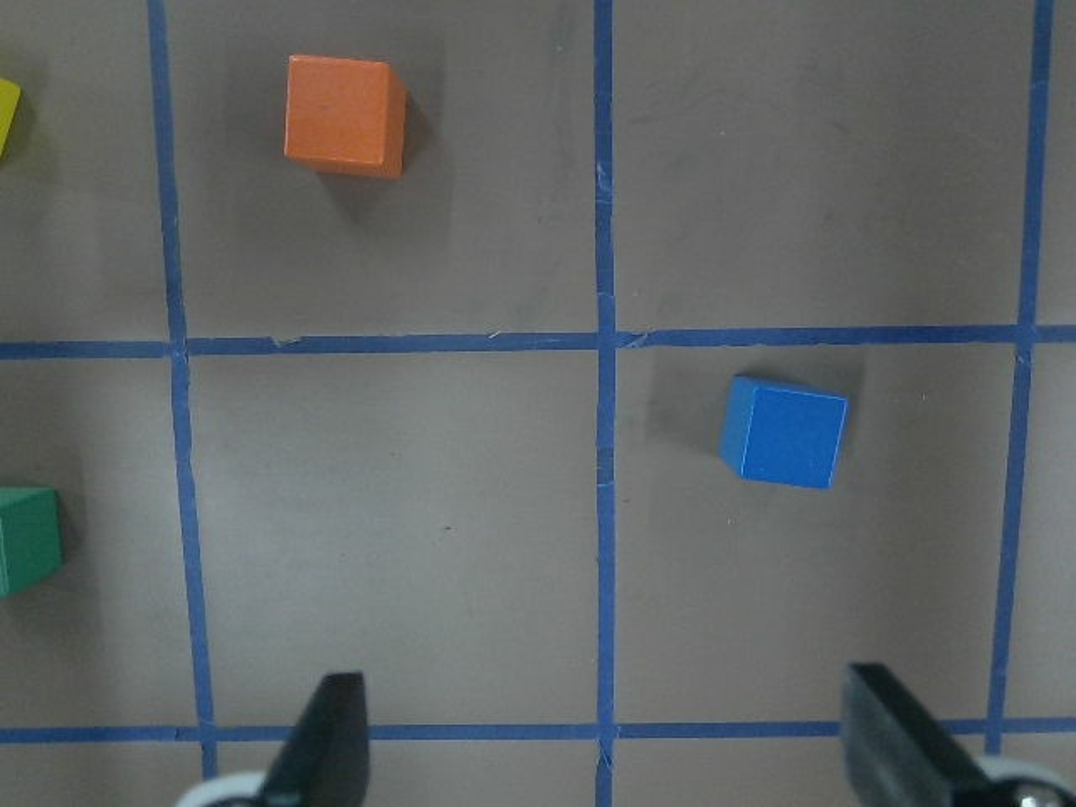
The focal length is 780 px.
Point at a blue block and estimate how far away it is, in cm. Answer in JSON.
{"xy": [782, 427], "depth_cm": 39.7}
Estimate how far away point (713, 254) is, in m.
0.43
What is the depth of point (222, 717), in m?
0.48
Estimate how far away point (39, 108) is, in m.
0.43
